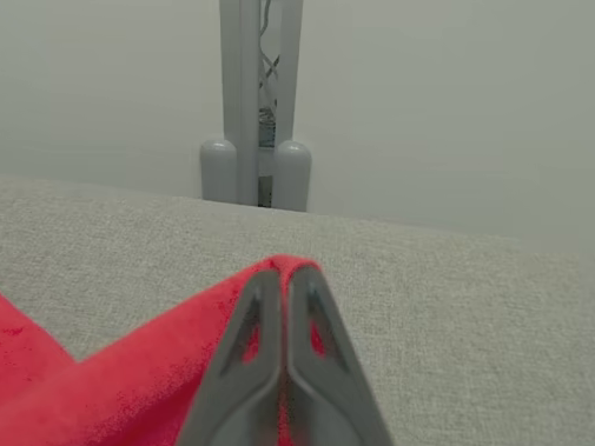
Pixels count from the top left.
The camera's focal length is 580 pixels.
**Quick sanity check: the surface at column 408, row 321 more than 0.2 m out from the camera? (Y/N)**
Y.

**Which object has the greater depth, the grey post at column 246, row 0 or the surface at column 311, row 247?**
grey post at column 246, row 0

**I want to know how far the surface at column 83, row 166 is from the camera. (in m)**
0.610

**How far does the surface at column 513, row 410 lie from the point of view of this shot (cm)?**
21.7

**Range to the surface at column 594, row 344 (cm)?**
24.8

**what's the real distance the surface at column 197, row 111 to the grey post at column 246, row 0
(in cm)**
11.9

